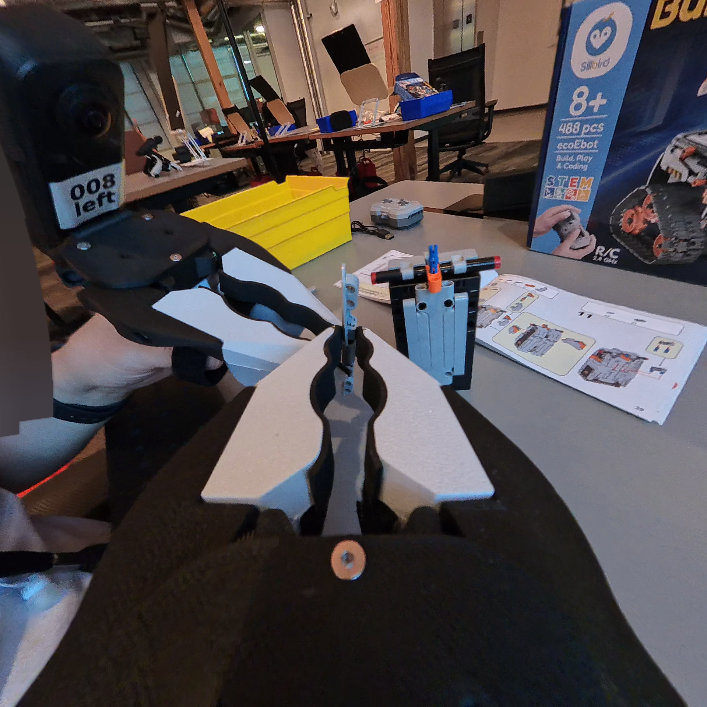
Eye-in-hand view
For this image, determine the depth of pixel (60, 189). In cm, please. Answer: The z-distance from the camera to pixel (60, 189) is 13.2 centimetres.
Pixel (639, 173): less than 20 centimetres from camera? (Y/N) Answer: N
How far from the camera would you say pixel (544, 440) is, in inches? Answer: Pixel (544, 440) is at a depth of 8.0 inches.
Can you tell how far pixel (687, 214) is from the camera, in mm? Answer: The distance between the lens and pixel (687, 214) is 267 millimetres.
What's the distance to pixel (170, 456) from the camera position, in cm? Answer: Pixel (170, 456) sits 22.9 centimetres from the camera.
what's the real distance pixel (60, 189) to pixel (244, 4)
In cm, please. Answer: The distance of pixel (60, 189) from pixel (244, 4) is about 764.0 centimetres.
